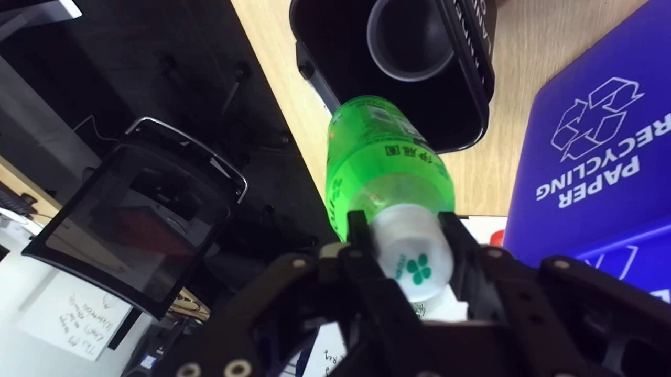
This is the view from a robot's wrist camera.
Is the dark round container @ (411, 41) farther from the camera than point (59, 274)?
no
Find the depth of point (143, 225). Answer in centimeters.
147.7cm
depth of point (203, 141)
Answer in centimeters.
189.1cm
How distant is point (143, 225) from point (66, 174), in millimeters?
1722mm
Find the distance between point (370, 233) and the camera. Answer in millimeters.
154mm
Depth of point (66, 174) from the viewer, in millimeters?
2719mm
